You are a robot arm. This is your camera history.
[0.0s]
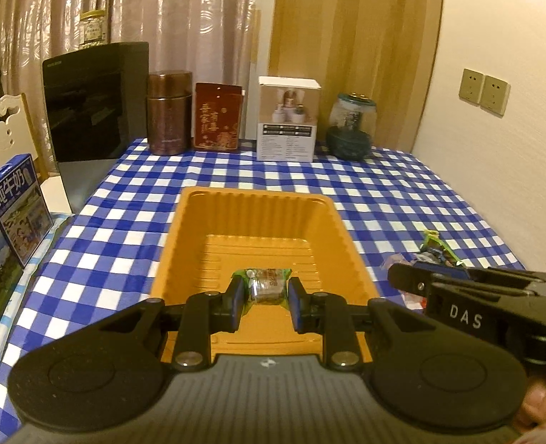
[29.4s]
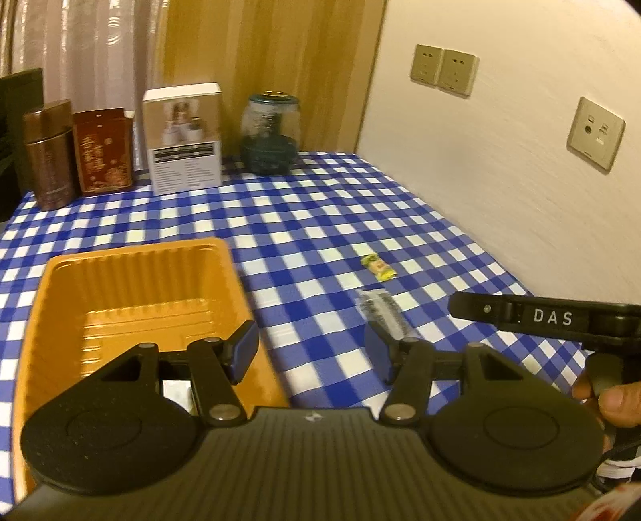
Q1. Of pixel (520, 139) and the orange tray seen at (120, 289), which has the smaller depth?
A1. The orange tray seen at (120, 289)

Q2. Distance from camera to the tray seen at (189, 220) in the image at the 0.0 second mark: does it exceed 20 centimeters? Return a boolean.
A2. True

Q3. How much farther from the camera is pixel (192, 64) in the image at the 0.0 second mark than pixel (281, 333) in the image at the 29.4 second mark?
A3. 96.0 centimeters

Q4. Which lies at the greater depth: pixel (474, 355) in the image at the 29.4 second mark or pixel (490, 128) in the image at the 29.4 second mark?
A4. Pixel (490, 128) in the image at the 29.4 second mark

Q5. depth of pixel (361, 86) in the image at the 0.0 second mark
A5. 65.3 centimeters

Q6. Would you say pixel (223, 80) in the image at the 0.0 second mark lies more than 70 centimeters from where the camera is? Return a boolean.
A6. True

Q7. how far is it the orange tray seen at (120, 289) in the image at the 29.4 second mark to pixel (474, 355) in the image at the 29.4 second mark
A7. 33.3 centimeters

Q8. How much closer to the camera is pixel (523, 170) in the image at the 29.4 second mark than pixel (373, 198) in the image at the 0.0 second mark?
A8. 12.8 centimeters

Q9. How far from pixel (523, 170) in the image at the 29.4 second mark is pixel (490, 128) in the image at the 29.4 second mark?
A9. 9.9 centimeters

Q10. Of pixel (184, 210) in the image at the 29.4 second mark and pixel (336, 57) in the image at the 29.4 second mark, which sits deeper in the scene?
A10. Pixel (336, 57) in the image at the 29.4 second mark

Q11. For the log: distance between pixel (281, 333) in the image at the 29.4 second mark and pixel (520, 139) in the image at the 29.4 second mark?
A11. 47.8 centimeters

